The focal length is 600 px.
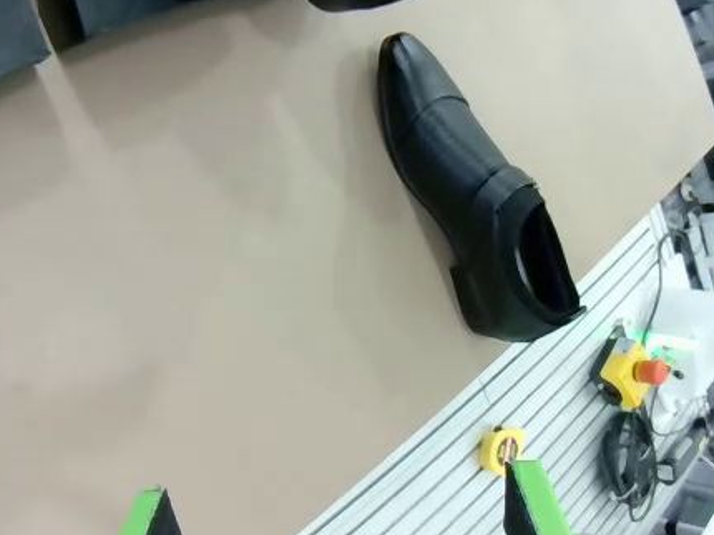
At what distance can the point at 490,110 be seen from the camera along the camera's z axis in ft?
1.845

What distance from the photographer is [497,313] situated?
47.3 cm

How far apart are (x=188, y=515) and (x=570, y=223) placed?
477 millimetres

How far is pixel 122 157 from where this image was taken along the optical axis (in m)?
0.372

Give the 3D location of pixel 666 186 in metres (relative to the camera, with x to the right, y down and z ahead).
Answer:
(0.427, -0.118, 0.755)

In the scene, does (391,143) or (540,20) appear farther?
(540,20)

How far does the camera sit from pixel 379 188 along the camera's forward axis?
485mm

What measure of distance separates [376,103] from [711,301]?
68.2cm

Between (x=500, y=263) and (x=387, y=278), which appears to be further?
(x=387, y=278)

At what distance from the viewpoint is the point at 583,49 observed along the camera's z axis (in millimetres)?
661

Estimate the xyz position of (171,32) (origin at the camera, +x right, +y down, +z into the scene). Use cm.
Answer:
(-12.9, -16.9, 39.3)

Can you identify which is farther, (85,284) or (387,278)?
(387,278)

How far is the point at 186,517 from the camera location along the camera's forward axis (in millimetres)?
380

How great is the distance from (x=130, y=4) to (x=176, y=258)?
0.168 m

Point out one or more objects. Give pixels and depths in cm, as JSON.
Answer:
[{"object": "loose shoe", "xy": [480, 220], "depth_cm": 44.8}]

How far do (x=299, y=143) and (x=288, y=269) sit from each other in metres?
0.096

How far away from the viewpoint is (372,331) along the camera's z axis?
1.555 ft

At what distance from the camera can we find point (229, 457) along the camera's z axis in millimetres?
402
